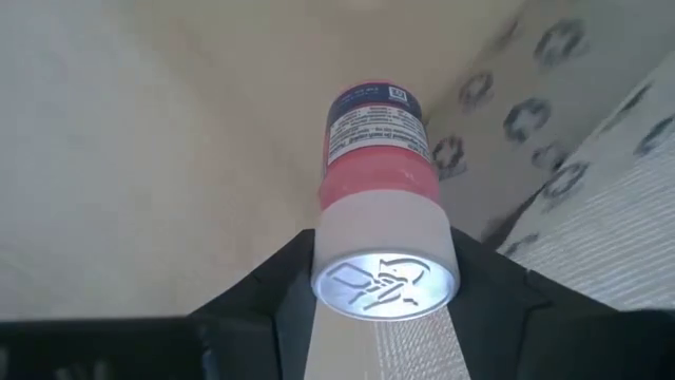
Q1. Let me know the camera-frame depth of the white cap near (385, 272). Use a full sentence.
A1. From where the picture was taken, the white cap near (385, 272) is about 8.3 cm away.

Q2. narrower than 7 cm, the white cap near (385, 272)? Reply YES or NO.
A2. YES

